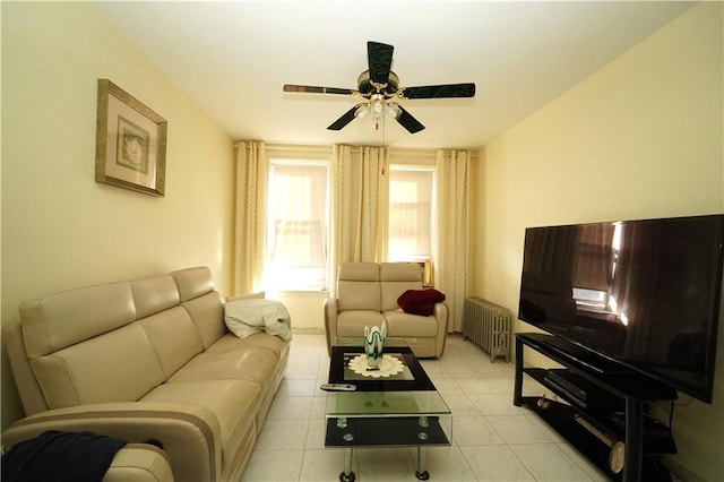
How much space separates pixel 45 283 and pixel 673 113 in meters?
3.53

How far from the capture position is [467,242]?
13.0 feet

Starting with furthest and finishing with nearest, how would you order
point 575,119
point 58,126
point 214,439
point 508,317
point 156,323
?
point 508,317, point 575,119, point 156,323, point 58,126, point 214,439

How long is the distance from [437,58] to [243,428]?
260 centimetres

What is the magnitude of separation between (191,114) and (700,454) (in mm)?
4370

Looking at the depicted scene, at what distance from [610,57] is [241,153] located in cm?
382

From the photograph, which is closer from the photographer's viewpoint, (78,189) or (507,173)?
(78,189)

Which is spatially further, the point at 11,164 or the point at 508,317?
the point at 508,317

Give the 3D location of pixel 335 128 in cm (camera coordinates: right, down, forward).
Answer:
(-21, -91, 226)

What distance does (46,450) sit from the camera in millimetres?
867

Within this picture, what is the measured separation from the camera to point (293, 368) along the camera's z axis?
2873 millimetres

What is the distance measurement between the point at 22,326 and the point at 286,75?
2156 millimetres

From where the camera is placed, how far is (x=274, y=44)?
6.22 ft

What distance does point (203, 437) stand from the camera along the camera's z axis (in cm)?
104

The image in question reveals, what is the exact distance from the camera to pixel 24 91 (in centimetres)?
127

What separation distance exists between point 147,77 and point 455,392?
3.51 metres

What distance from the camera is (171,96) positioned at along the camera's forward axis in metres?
2.38

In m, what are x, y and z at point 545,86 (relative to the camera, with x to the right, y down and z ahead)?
(1.54, -1.30, 2.35)

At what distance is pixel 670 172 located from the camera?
1652 mm

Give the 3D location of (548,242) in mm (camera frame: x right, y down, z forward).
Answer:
(1443, 13, 2174)

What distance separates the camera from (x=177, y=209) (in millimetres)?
2551

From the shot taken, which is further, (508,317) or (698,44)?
(508,317)

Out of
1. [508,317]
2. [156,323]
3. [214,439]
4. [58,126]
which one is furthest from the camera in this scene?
[508,317]
